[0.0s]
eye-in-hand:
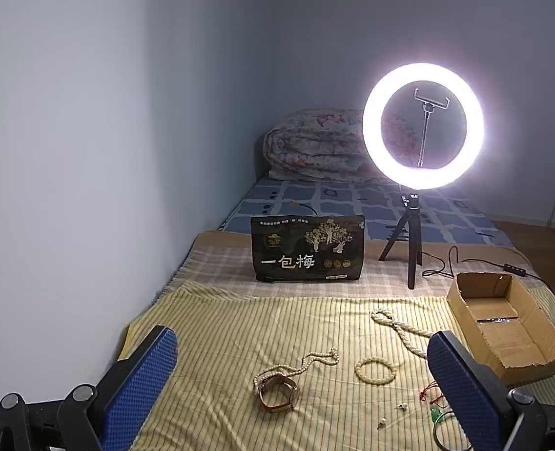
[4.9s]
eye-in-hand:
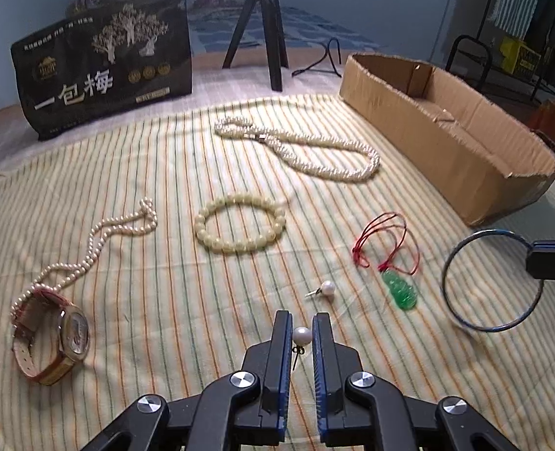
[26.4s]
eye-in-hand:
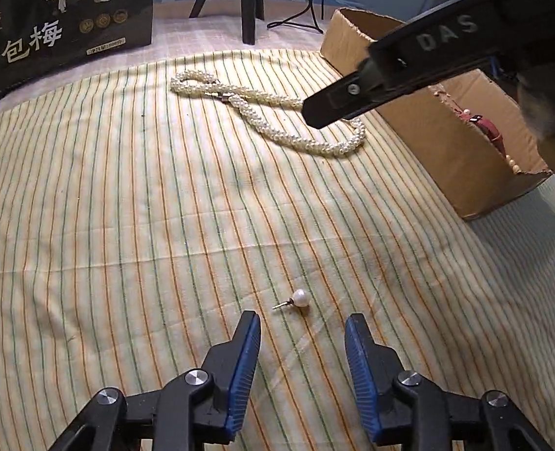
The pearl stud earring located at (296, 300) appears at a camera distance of 0.147 metres.
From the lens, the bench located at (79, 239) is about 0.144 metres away.
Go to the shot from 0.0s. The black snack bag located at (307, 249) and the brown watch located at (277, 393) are 0.316 metres apart.
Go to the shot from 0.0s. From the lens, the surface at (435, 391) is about 0.360 metres away.
